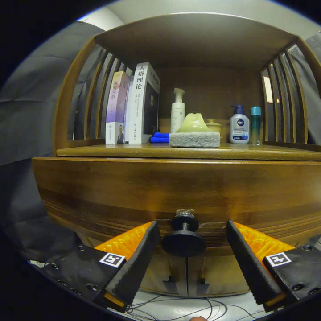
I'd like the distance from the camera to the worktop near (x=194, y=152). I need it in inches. About 6.2 in
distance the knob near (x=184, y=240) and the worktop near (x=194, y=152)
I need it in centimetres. About 10.5 cm
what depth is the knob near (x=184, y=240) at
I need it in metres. About 0.113 m
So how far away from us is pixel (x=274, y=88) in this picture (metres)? About 0.306 m
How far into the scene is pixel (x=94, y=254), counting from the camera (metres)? About 0.069 m
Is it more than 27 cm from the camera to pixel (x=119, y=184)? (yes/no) No
